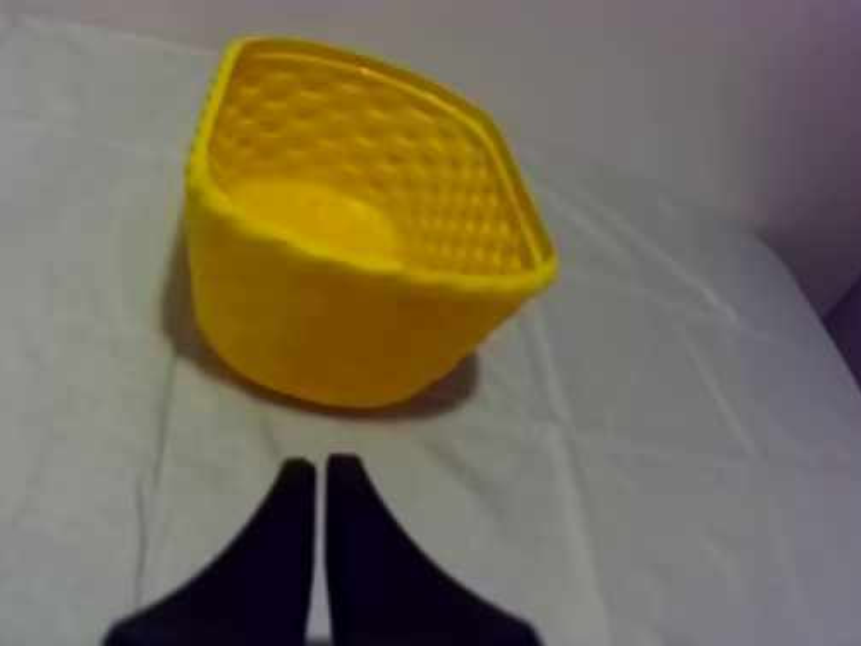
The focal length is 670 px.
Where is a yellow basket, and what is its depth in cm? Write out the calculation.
Location: (361, 292)
Opposite edges: (187, 183), (539, 289)
Apparent size = √((539 - 187)² + (289 - 183)²) = 368 px
Actual size ≈ 16.3 cm
Distance from the camera = focal length × actual size / apparent size = 670 × 16.3 / 368 = 29.7 cm
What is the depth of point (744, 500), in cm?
39.6
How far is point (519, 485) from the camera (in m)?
0.349
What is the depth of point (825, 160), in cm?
70.0
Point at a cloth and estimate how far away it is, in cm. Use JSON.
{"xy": [18, 454], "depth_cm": 26.9}
